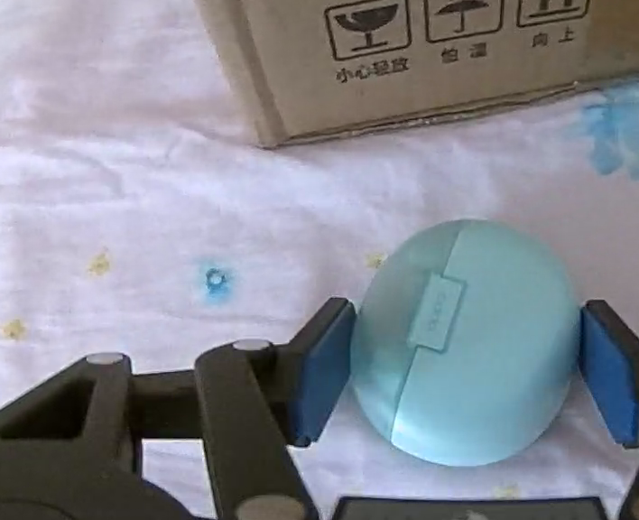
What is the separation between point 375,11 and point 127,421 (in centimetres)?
10.7

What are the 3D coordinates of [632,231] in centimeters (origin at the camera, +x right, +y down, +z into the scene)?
(8.3, -0.6, 16.5)

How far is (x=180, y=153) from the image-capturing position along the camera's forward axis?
0.649 ft

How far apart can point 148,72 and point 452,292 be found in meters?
0.134

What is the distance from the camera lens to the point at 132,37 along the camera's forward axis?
0.225 metres

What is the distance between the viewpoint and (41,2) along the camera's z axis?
0.790ft

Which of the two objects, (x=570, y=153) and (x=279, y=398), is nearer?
(x=279, y=398)

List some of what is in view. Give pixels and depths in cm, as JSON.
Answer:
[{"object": "open brown cardboard box", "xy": [568, 1], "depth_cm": 15.1}, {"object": "round light-blue plastic case", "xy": [464, 344], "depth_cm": 13.4}, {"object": "pale floral tablecloth", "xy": [26, 109], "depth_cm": 21.5}]

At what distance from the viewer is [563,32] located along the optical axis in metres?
0.161

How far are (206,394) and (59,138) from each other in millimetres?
144

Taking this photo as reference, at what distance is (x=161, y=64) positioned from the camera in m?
0.217

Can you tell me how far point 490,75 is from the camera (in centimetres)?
17.4

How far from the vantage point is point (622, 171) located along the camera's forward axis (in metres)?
0.173

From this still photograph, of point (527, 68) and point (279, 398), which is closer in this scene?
point (279, 398)

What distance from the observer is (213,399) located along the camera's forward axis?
0.301ft

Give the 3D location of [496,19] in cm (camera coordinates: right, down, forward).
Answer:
(4.3, -5.9, 15.5)

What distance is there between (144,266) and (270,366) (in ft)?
0.278
